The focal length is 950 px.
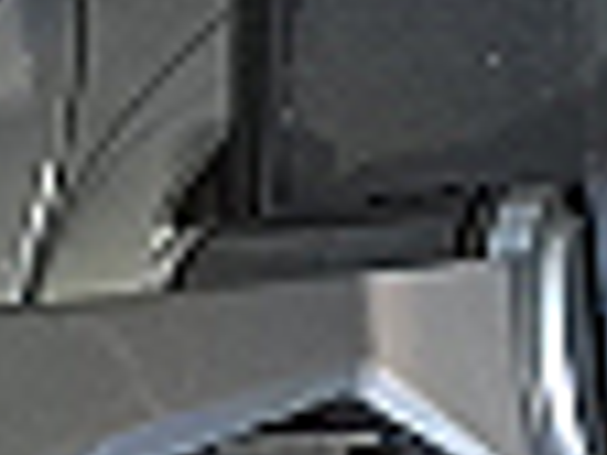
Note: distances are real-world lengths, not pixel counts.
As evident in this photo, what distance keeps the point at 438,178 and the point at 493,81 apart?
0.179 ft

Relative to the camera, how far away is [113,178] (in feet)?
1.719

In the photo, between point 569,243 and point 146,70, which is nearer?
point 569,243

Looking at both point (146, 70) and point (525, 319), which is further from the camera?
point (146, 70)

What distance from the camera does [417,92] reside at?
1.542 ft

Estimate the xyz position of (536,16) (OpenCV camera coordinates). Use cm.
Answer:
(11.3, -10.3, 44.5)

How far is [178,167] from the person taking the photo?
50.2cm

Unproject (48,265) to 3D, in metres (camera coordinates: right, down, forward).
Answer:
(-0.130, 0.019, 0.538)

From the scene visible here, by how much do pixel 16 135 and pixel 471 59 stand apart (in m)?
0.261

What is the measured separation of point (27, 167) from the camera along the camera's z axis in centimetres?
55.6

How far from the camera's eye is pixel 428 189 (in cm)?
45.7

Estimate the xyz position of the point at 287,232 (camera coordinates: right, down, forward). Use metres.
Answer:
(-0.005, 0.002, 0.386)

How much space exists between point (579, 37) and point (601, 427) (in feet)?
0.609

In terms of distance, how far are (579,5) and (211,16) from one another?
192mm

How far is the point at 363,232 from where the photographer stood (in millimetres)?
366

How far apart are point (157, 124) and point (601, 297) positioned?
25.7 cm

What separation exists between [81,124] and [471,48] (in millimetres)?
218

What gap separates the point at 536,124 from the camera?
1.425 ft

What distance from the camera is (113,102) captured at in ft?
1.745

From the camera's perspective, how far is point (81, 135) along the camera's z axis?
21.27 inches
